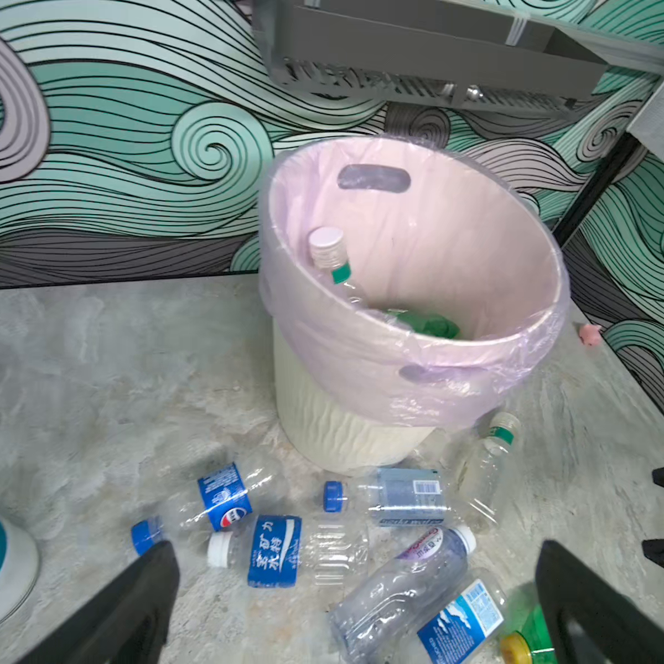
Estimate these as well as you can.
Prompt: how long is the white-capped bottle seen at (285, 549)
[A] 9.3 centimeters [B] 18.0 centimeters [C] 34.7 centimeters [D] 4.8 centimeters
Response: B

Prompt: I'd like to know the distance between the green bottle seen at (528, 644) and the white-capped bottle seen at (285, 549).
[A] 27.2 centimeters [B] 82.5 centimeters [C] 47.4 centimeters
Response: A

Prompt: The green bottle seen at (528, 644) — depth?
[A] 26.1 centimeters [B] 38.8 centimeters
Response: B

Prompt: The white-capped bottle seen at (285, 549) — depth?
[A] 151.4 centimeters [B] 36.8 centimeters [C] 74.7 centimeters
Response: B

